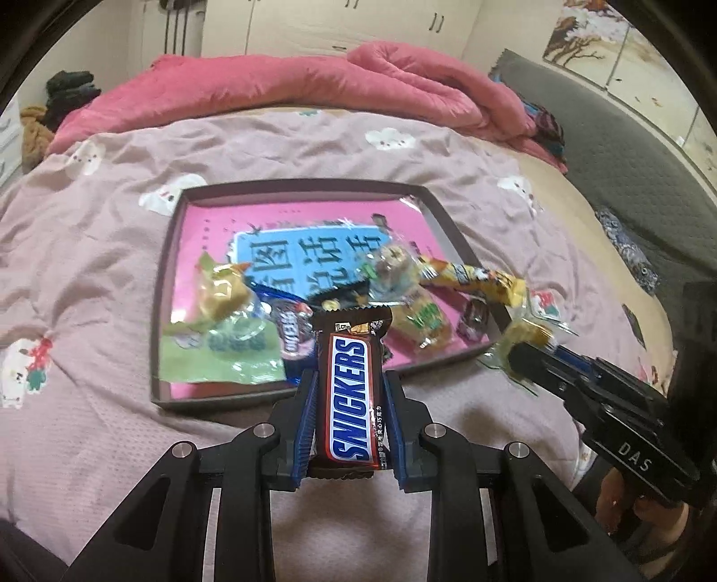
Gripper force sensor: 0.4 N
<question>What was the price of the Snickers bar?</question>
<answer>Cannot be determined from the photo.</answer>
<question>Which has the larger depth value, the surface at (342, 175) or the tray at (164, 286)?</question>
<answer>the surface at (342, 175)</answer>
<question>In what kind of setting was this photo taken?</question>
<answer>A bedroom.</answer>
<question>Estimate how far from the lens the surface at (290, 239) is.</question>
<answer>27.2 cm</answer>
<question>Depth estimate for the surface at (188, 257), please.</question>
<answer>22.8 cm</answer>
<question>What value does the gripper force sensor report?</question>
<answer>The gripper force sensor reports 0.4 N.</answer>
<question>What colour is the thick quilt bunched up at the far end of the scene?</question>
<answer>Pink.</answer>
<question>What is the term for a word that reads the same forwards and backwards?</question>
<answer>A palindrome.</answer>
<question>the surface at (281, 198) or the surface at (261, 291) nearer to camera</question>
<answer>the surface at (261, 291)</answer>
